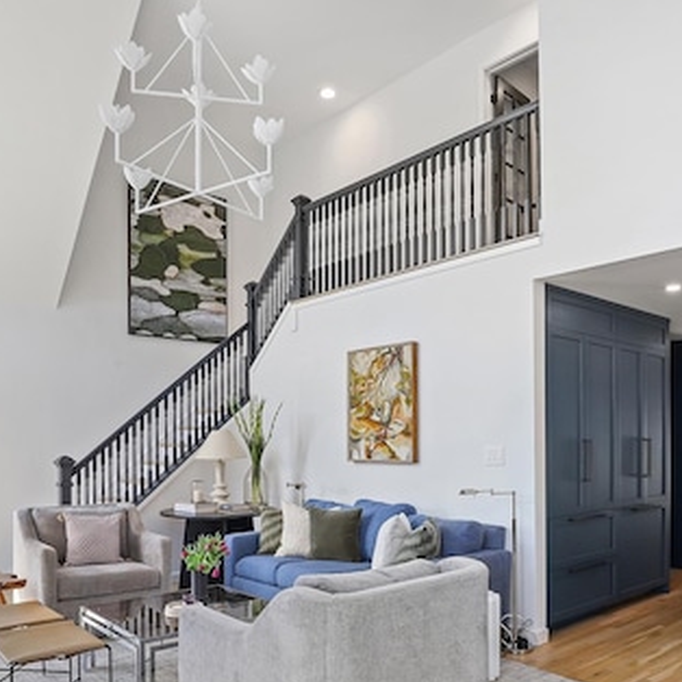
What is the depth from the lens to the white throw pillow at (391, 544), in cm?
448.0
